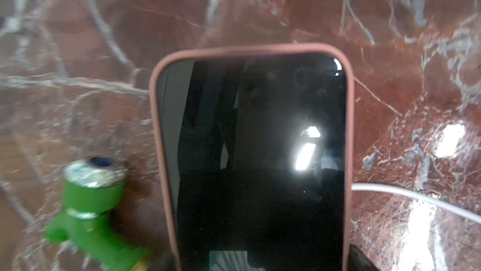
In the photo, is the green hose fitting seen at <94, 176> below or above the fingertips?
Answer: above
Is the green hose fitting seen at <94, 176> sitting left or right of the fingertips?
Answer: left
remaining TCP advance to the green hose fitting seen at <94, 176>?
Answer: about 6 centimeters
